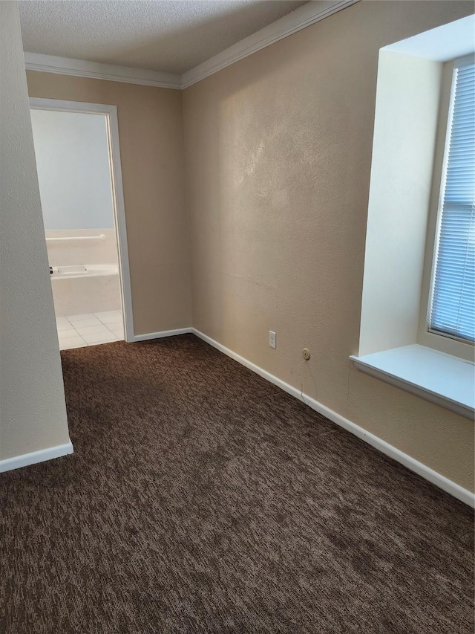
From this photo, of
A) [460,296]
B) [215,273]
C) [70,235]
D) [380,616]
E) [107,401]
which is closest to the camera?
[380,616]

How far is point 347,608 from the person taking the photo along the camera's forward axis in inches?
56.3

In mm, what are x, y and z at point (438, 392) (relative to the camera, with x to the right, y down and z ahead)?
(878, 328, 1922)

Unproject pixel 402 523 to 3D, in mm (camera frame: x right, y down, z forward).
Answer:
(677, 846, 1802)

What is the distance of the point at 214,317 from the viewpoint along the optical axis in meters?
3.97

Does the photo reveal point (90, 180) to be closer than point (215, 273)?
No

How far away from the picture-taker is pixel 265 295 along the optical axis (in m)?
3.16

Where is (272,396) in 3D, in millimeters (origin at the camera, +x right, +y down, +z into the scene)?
(240, 540, 2986)

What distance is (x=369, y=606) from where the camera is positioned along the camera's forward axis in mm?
1435

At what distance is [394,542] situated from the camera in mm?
1700

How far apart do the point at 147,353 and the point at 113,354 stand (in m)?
0.30

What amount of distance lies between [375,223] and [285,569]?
63.8 inches

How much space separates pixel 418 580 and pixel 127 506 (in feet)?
3.90

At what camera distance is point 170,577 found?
1558 mm

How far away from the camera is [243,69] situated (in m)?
3.04

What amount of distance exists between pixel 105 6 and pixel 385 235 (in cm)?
197

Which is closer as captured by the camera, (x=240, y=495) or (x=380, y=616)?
(x=380, y=616)

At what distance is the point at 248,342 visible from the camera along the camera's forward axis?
3.48 metres

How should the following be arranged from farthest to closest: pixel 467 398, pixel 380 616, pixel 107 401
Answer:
pixel 107 401
pixel 467 398
pixel 380 616

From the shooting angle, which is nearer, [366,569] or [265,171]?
[366,569]

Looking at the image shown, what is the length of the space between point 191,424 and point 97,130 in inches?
177

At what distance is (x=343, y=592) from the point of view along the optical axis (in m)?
1.49

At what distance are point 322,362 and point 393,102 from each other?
4.72ft
